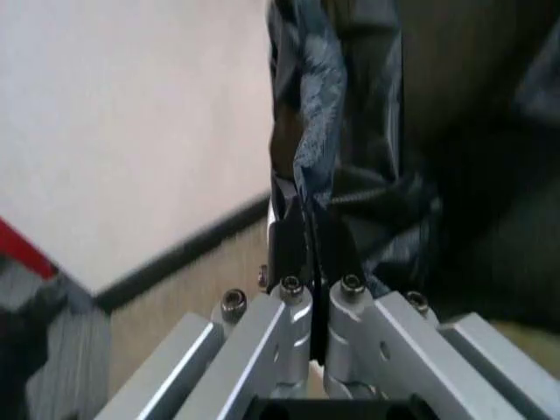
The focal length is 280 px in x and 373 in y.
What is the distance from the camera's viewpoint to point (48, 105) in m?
0.358

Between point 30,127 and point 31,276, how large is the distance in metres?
0.486

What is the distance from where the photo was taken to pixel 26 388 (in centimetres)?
55.1

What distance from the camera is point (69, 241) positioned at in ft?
1.551

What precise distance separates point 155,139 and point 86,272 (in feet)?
0.833

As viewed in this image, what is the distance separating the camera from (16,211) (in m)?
0.414

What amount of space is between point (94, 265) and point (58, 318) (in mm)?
199

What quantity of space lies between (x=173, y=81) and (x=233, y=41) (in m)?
0.094

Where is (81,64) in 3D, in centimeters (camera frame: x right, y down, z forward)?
(-24.4, -13.7, 34.7)

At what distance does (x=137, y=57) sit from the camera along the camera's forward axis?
14.37 inches

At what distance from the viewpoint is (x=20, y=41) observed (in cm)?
31.6

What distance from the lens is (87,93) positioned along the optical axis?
367 millimetres

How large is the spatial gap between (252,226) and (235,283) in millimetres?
101

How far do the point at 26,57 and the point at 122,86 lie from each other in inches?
3.82

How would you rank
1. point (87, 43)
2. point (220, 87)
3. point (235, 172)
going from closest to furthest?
point (87, 43) → point (220, 87) → point (235, 172)

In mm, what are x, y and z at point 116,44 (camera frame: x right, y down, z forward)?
(-202, -156, 349)

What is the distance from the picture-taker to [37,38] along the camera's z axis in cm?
31.9

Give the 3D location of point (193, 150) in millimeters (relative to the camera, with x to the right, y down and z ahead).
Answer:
(-141, -76, 467)

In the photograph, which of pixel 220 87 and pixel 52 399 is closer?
pixel 220 87

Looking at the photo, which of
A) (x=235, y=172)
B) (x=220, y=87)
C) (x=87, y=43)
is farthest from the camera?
(x=235, y=172)

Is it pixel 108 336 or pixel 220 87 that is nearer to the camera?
pixel 220 87

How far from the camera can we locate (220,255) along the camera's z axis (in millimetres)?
596

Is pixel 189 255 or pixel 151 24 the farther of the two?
pixel 189 255
